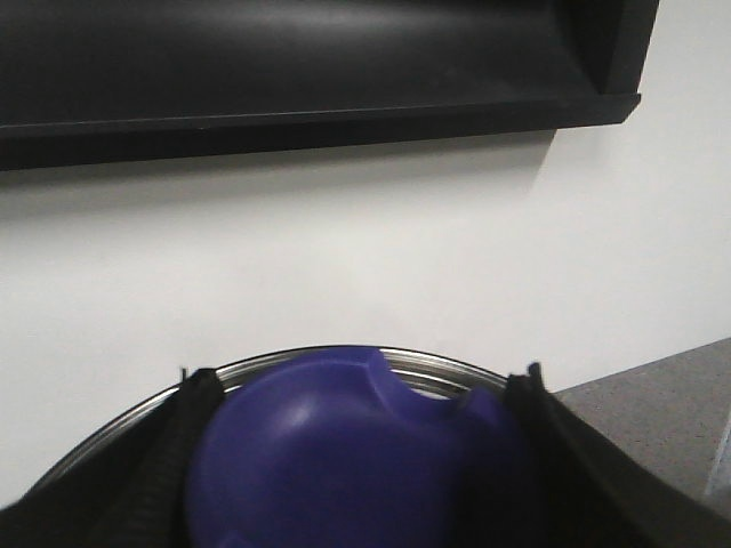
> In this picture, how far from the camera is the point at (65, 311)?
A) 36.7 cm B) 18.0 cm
A
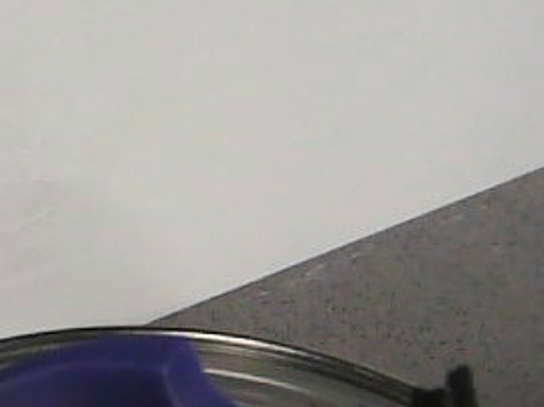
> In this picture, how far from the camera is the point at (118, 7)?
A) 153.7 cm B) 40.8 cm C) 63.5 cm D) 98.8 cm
B
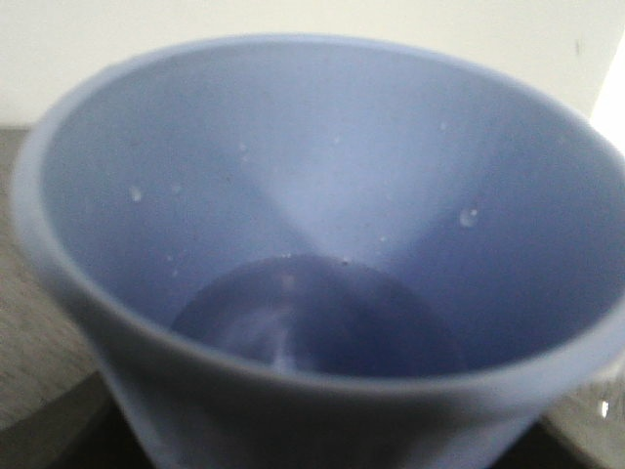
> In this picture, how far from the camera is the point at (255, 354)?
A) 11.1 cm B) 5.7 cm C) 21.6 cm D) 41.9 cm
A
